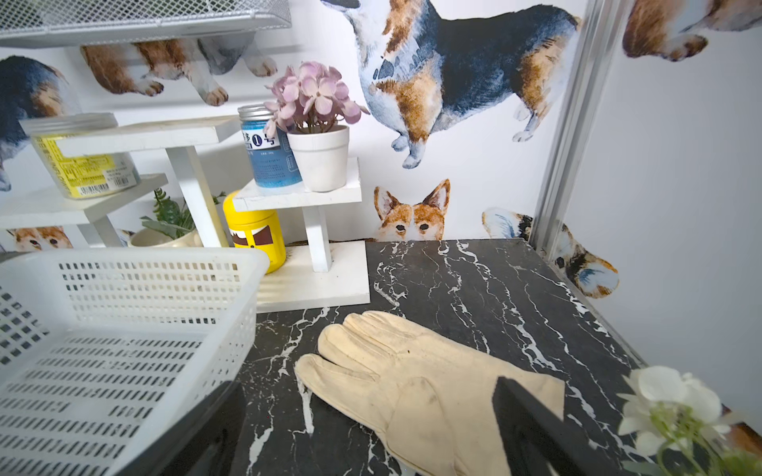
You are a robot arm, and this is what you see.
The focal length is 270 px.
How far are you from the white basket at [128, 328]? Measure from the fingertips. Use mm. No need to be exact. Approximately 421 mm.
